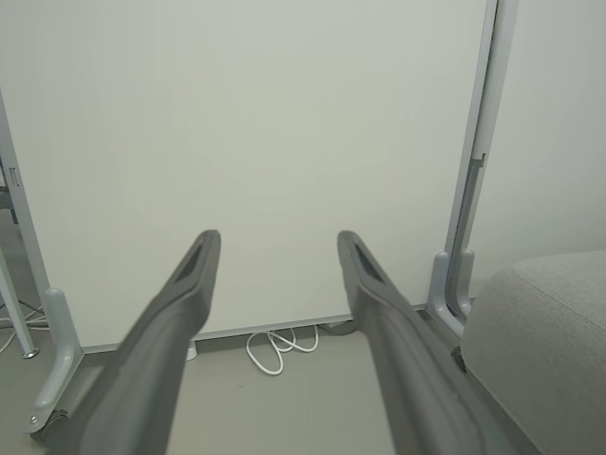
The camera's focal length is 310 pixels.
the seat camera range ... 426 mm
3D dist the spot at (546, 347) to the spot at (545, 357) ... 16 mm
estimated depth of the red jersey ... Not found
